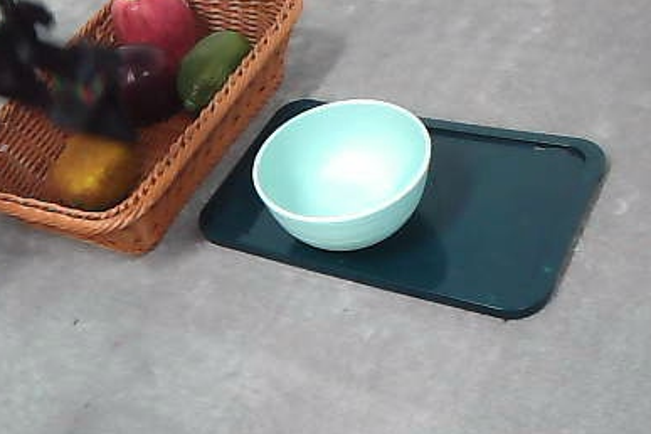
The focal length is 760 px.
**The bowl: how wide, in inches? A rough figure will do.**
5 in

